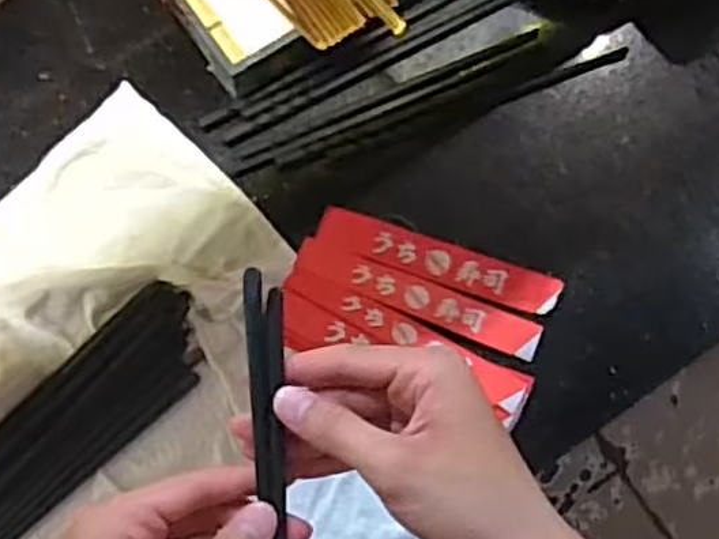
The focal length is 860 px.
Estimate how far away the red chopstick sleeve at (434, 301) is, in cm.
57.3
